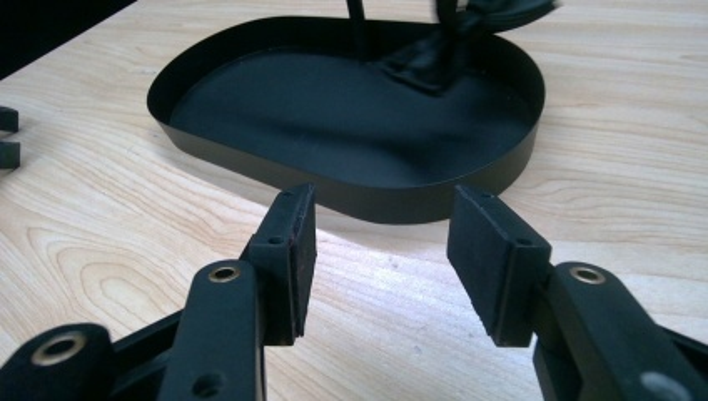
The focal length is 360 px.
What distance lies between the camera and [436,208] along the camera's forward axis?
179 millimetres

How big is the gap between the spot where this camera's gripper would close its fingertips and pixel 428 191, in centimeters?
6.3

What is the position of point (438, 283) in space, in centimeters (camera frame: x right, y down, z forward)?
(4.0, 3.8, 16.7)

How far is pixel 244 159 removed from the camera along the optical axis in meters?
0.22

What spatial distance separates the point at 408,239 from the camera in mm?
186

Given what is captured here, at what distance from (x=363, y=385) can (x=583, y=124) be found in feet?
0.63

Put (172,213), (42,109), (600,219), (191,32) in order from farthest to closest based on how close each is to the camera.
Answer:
(191,32)
(42,109)
(172,213)
(600,219)

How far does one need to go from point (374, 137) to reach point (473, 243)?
0.516 ft

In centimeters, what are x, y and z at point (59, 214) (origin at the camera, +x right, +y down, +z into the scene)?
(-20.9, 0.9, 25.6)

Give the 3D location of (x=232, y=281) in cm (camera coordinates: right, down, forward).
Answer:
(-2.3, 1.5, 6.9)

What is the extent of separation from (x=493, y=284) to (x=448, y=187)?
9.3 cm

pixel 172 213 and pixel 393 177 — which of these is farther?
pixel 172 213

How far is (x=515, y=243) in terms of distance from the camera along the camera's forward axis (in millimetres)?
74

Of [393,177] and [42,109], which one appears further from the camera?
[42,109]

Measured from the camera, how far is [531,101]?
8.57 inches

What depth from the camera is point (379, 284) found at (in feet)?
0.57

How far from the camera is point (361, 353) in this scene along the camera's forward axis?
154 mm

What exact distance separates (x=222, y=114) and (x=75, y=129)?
6.15 inches

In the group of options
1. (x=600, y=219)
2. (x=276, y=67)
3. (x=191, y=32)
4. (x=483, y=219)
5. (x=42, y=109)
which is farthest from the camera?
(x=191, y=32)

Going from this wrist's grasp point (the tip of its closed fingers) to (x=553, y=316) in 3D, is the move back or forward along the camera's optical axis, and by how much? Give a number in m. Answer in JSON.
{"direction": "back", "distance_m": 0.043}

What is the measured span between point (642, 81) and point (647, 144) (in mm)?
60

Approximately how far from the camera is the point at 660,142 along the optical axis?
194 mm

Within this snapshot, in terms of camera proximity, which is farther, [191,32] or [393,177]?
[191,32]

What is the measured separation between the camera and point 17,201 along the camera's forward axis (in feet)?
0.91

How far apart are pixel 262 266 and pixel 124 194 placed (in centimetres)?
23.1

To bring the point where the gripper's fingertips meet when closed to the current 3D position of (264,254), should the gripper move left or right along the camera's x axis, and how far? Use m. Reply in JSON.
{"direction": "left", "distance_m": 0.027}

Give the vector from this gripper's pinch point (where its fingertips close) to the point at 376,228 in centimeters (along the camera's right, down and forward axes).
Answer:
(0.4, 0.6, 8.2)
